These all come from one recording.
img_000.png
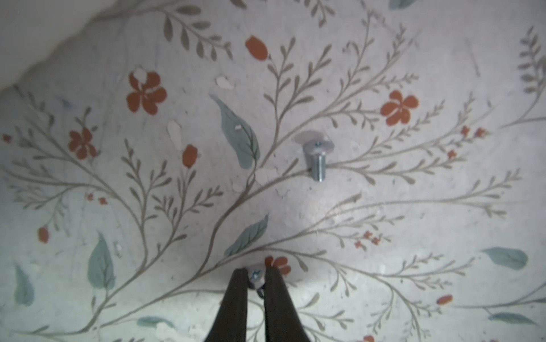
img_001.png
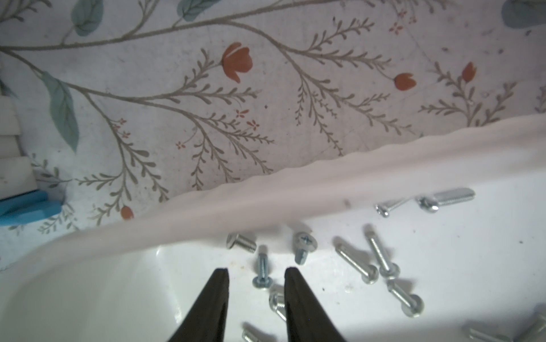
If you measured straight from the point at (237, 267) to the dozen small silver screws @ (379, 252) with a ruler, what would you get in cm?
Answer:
Measured point to point, the point at (237, 267) and the dozen small silver screws @ (379, 252) are 7.6 cm apart.
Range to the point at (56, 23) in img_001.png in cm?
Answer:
The camera is separated from the point at (56, 23) in img_001.png by 9.6 cm.
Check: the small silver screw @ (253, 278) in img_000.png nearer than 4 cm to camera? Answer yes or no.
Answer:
No
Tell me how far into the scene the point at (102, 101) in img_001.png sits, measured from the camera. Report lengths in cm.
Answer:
The picture puts the point at (102, 101) in img_001.png at a depth of 10.2 cm.
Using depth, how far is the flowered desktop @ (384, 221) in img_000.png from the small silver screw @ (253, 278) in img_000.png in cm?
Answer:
The estimated distance from the small silver screw @ (253, 278) in img_000.png to the flowered desktop @ (384, 221) in img_000.png is 6.8 cm.
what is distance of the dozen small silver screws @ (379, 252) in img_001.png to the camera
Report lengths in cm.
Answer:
The camera sees the dozen small silver screws @ (379, 252) in img_001.png at a depth of 10.0 cm.
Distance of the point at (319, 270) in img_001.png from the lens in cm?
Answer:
From the lens, the point at (319, 270) in img_001.png is about 10.6 cm away.
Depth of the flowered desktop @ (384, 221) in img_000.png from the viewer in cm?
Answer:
The distance between the lens and the flowered desktop @ (384, 221) in img_000.png is 9.1 cm.
